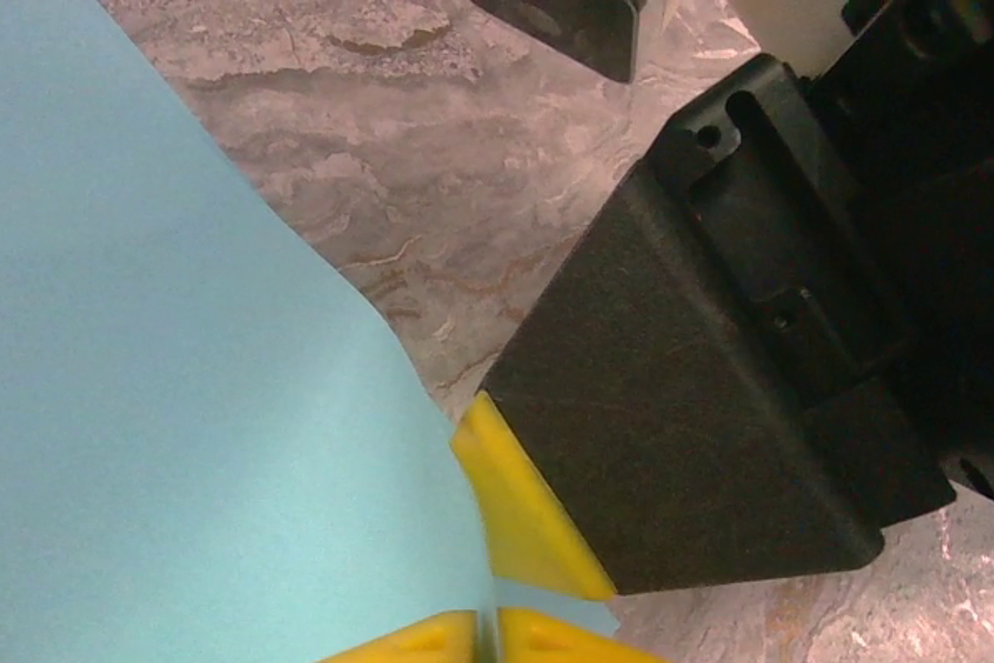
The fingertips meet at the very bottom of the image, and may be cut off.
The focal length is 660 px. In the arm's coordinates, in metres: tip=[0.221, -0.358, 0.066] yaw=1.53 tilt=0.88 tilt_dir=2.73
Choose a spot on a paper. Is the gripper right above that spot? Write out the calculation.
Paper: pixel (150, 417)
Spot straight below the gripper: (388, 645)
Error right in the picture: about -0.053 m
Error up in the picture: about 0.042 m
Picture right, in the arm's axes = (cos(yaw), sin(yaw)) = (cos(1.53), sin(1.53)) = (0.041, 0.999)
Picture up, in the arm's axes = (-sin(yaw), cos(yaw)) = (-0.999, 0.041)
Move = error right * picture right + error up * picture up = -0.053 * (0.041, 0.999) + 0.042 * (-0.999, 0.041) = (-0.044, -0.051) m
New position = tip + move = (0.221, -0.358) + (-0.044, -0.051) = (0.177, -0.409) m
Length of the move = sqrt((-0.044)^2 + (-0.051)^2) = 0.067 m
Lined up (within 0.02 m)? 0.067 >= 0.02, so no
